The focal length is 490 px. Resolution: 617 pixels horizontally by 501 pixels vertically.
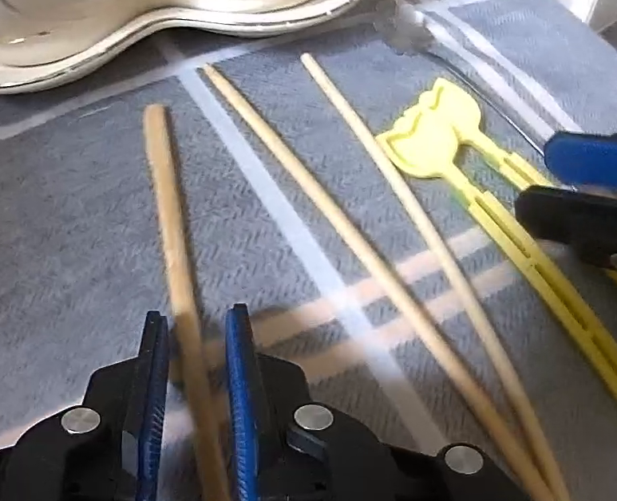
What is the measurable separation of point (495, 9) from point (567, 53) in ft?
0.145

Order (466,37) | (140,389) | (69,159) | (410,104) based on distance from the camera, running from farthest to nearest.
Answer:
1. (466,37)
2. (410,104)
3. (69,159)
4. (140,389)

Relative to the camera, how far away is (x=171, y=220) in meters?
0.150

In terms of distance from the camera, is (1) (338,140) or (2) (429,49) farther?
(2) (429,49)

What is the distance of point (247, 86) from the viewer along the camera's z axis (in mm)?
182

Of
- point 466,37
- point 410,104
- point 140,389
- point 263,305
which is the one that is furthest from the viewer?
point 466,37

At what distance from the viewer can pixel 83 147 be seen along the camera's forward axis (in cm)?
16.2

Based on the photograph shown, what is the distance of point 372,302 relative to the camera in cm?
14.1

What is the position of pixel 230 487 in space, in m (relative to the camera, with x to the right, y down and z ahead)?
(-0.017, 0.060, 0.113)

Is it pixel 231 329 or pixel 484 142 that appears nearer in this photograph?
pixel 231 329

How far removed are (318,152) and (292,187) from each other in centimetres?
1.8

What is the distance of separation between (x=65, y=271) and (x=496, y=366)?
0.132 meters

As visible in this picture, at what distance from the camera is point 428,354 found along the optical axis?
0.441 feet

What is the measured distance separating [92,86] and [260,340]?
0.126 metres

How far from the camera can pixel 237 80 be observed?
0.603 ft

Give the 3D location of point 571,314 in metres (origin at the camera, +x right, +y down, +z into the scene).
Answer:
(0.084, 0.021, 0.139)

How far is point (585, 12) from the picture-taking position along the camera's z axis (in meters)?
1.000

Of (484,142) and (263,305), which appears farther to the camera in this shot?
(484,142)

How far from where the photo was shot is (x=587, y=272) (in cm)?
15.0

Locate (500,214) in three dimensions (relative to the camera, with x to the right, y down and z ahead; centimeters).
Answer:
(6.4, -1.0, 15.3)

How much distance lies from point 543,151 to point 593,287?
0.167 feet

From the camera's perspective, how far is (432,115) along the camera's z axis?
0.170m

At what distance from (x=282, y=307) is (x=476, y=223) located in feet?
0.230
